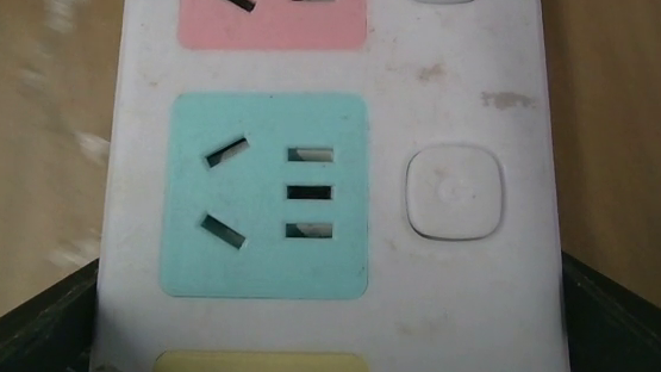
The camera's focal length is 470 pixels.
Query: Suppose the rounded-square white button at 453,192 and the teal outlet square switched positions. On which side of the teal outlet square would the rounded-square white button at 453,192 then be, right or left?
Result: Left.
Query: The gripper is over the teal outlet square and must go to the rounded-square white button at 453,192. Which way across the image should it move, left or right?
Result: Right.
Query: Answer true or false: the teal outlet square would be the shorter one if set beside the rounded-square white button at 453,192.
Result: False.
Query: Suppose a drawer is sized exactly for the rounded-square white button at 453,192. Could the teal outlet square go in it?
Result: No.
